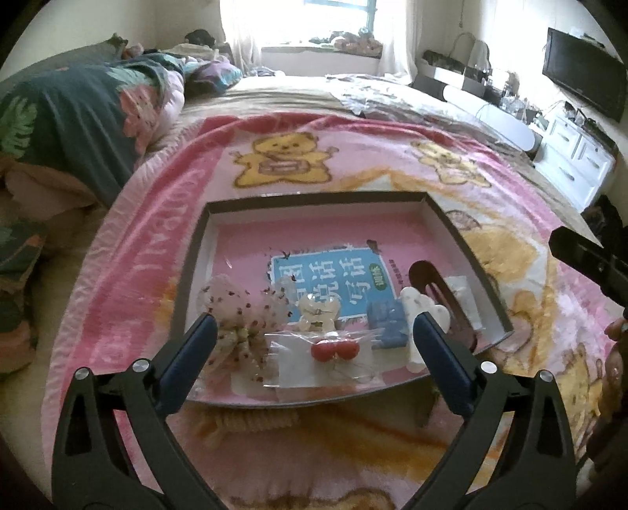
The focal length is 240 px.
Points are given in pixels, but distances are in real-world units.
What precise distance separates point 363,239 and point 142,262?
0.928 ft

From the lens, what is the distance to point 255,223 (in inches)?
11.84

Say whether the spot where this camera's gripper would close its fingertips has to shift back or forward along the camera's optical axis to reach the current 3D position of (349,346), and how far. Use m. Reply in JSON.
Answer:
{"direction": "forward", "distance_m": 0.029}

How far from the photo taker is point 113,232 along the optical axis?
0.880 ft

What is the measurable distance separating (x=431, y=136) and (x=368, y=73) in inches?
92.50

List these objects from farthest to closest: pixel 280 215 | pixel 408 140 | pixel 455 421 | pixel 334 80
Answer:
pixel 334 80
pixel 408 140
pixel 280 215
pixel 455 421

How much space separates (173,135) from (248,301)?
0.61m

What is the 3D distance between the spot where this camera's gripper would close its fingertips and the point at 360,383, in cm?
7.8

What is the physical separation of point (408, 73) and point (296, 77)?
155.3 centimetres

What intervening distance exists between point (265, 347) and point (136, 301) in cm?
16.9

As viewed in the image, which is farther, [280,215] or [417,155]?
[417,155]

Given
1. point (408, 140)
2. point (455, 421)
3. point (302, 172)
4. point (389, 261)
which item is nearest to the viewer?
point (455, 421)

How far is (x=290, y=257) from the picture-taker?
268 mm

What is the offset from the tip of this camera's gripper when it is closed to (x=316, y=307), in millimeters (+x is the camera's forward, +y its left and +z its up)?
(67, -3, -13)

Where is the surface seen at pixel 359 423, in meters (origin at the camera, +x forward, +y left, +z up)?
(0.153, -0.037, -0.137)

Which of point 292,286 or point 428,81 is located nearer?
point 292,286

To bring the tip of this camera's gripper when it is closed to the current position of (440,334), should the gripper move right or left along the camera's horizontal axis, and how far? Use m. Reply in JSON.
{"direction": "right", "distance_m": 0.053}

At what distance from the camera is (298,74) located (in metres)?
2.12

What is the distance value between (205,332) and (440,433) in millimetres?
202

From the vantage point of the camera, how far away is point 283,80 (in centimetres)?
113.3

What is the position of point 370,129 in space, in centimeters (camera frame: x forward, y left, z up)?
(54.4, -14.4, 30.3)

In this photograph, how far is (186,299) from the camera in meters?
0.20

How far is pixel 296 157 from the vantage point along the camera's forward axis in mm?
429

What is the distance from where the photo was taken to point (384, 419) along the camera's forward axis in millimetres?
154

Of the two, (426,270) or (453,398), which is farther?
(426,270)

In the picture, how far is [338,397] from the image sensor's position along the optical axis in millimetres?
138

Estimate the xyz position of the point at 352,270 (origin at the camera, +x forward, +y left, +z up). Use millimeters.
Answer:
(254, -42, -22)
